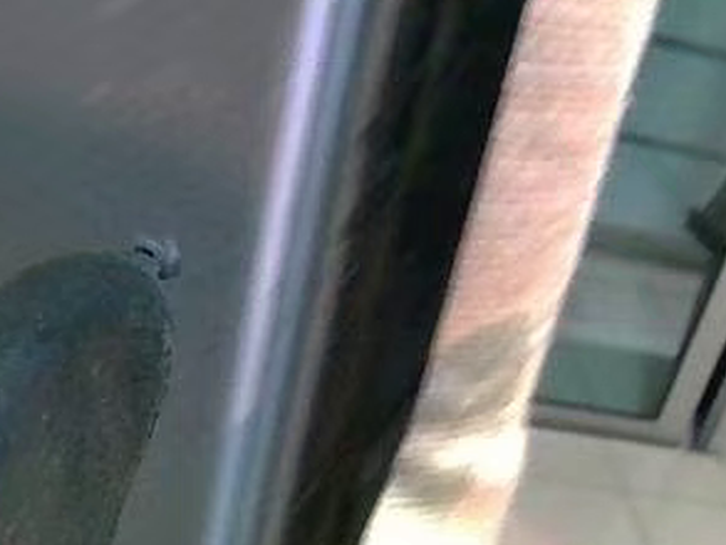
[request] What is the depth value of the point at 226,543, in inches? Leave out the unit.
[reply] 5.9
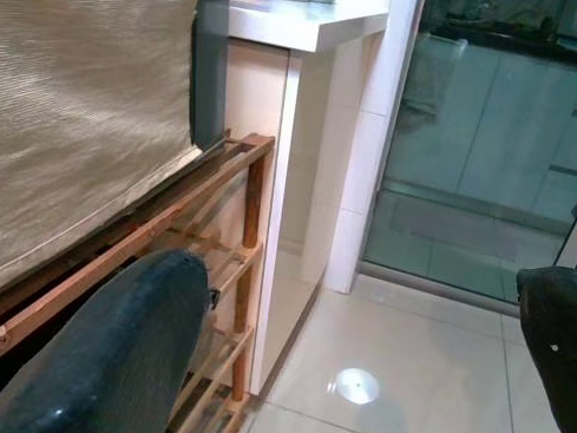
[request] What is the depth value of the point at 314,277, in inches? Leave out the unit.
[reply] 43.4
